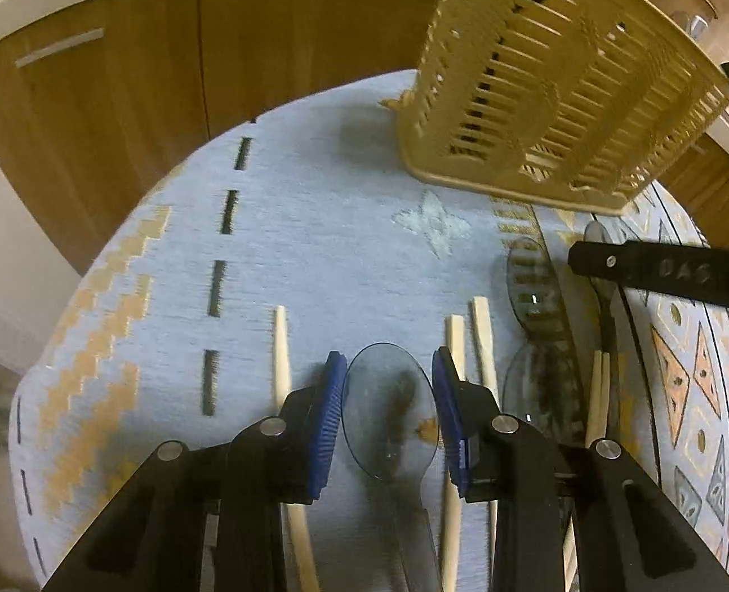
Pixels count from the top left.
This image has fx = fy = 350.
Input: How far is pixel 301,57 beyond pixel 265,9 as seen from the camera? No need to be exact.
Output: 6 centimeters
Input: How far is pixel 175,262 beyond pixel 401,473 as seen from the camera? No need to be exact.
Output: 2 centimeters
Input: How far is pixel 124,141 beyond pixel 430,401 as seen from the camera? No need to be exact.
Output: 19 centimeters
